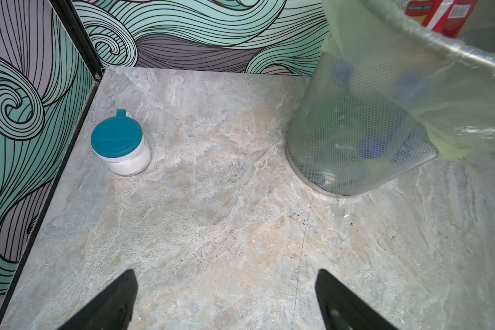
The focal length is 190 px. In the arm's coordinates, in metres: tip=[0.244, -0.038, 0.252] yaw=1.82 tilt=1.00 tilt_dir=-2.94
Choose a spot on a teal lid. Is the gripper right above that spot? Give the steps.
Teal lid: at (120, 143)
Going straight down, the gripper lands at: (214, 284)
Error right in the image ≈ -0.170 m
Error up in the image ≈ 0.200 m
Image right, in the arm's axes = (cos(yaw), sin(yaw)) = (cos(1.82), sin(1.82)) = (-0.247, 0.969)
Image up, in the arm's axes = (-sin(yaw), cos(yaw)) = (-0.969, -0.247)
Move = error right * image right + error up * image up = -0.170 * (-0.247, 0.969) + 0.200 * (-0.969, -0.247) = (-0.152, -0.214) m
New position = tip + move = (0.244, -0.038) + (-0.152, -0.214) = (0.092, -0.252) m
Length of the move = sqrt((-0.152)^2 + (-0.214)^2) = 0.262 m
Lined up (within 0.02 m)? 0.262 >= 0.02, so no
